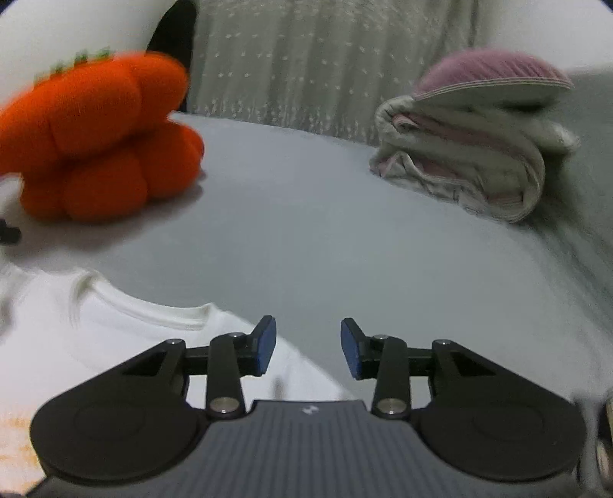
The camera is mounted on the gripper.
Judging by eye, point (180, 447) is 0.04 m from the camera.
The camera sees point (229, 89) at a depth of 2.08 m.
For point (389, 54) versus point (248, 113), closer to the camera is point (389, 54).
